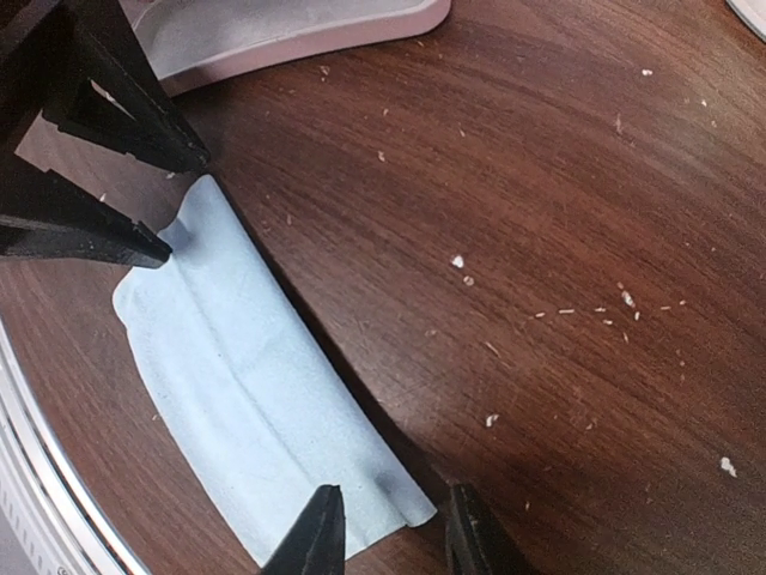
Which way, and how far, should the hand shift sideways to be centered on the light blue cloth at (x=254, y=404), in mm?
Left by 45 mm

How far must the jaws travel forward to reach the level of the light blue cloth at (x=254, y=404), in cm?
3.4 cm

